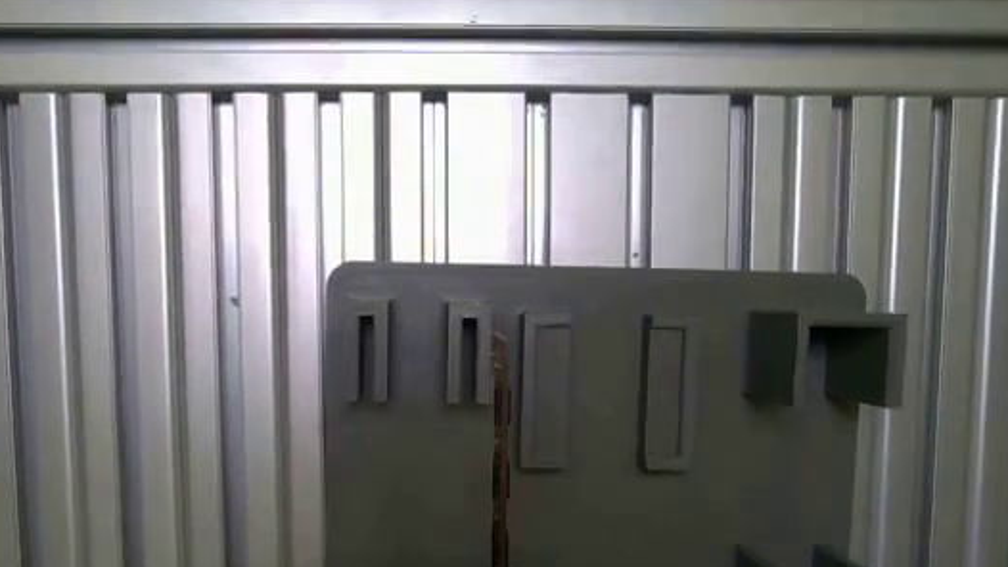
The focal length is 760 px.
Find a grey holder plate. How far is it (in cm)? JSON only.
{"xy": [687, 399], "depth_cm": 28.0}
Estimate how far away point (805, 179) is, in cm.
29.1
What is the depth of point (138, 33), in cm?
28.0
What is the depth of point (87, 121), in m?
0.281
